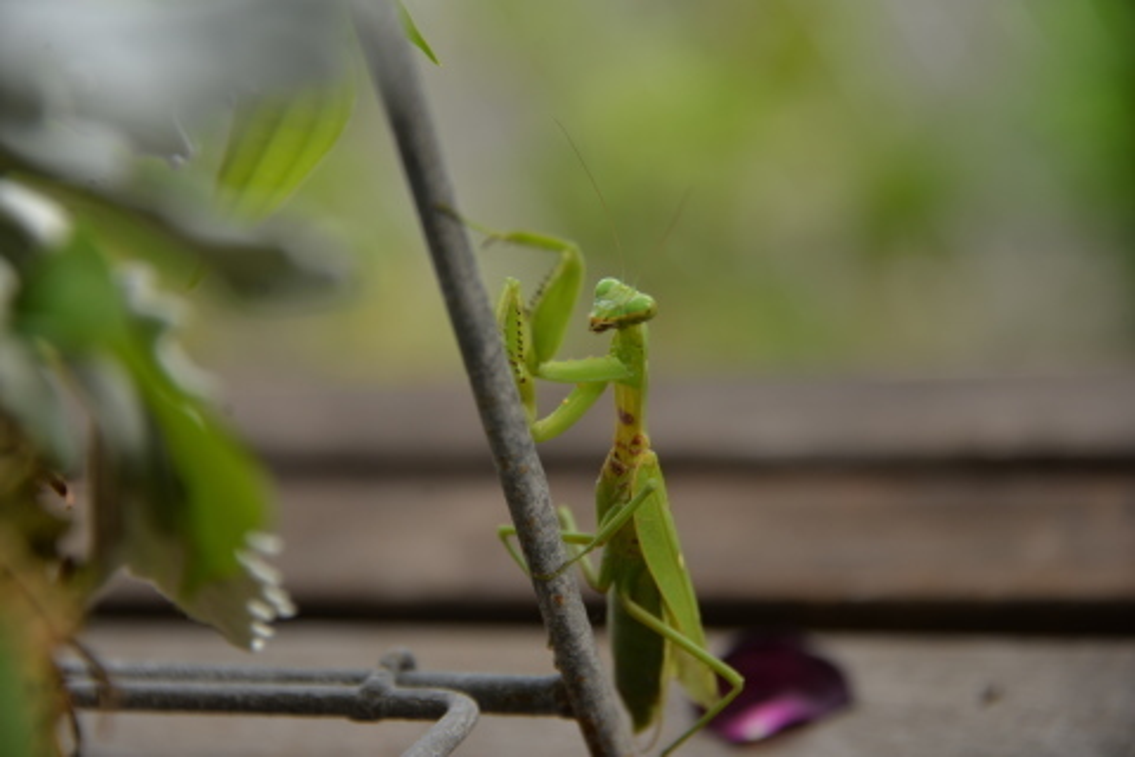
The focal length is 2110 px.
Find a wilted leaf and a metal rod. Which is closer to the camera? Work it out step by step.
Wilted leaf: pixel (154, 443), depth ≈ 22.6 cm
Metal rod: pixel (296, 689), depth ≈ 29.8 cm
Compare the depths: 22.6 < 29.8
Closer: wilted leaf
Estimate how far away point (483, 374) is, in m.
0.258
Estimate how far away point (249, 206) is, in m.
0.257
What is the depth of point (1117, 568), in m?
0.423
